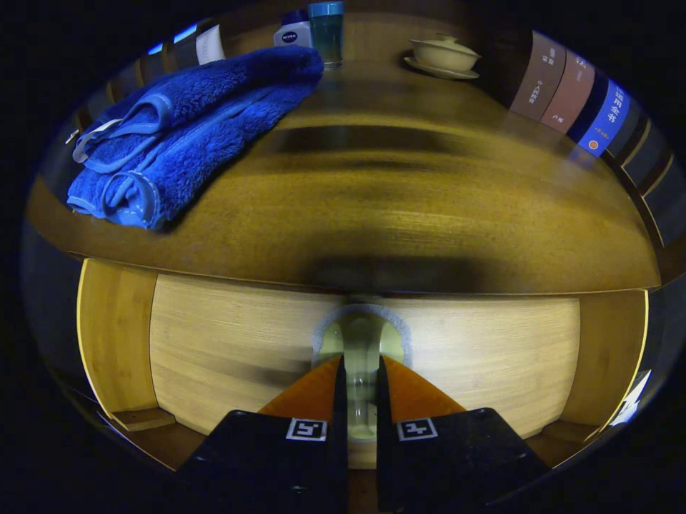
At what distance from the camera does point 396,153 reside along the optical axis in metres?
0.093

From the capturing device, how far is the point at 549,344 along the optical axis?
0.143 metres

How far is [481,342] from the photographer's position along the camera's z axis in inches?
6.16

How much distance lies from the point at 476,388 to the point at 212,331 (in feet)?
0.787

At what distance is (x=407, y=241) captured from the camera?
75 mm

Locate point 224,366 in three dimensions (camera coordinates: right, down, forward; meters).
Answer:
(-0.108, 0.109, 0.166)

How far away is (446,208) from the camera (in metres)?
0.079

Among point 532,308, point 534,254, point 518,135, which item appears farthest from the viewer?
point 532,308

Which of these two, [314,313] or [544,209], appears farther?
[314,313]

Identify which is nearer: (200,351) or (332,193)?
(332,193)

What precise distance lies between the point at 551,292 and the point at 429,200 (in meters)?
0.064

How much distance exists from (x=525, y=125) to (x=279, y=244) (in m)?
0.202

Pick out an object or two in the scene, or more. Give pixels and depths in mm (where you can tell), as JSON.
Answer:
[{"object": "dark wooden countertop", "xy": [401, 214], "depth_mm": 80}, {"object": "pale knob", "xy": [361, 335]}, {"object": "folded blue towel", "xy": [186, 135]}, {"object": "teal cup", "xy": [327, 28]}, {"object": "saucer", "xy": [442, 72]}, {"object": "white bottle", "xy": [292, 32]}]

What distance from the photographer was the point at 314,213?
82 millimetres

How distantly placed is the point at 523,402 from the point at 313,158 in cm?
27.7

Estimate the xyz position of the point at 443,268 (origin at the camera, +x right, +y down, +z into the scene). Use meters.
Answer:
(0.032, 0.004, 0.071)

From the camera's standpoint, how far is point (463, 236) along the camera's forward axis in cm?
7.4

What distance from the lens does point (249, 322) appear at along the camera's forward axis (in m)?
0.182
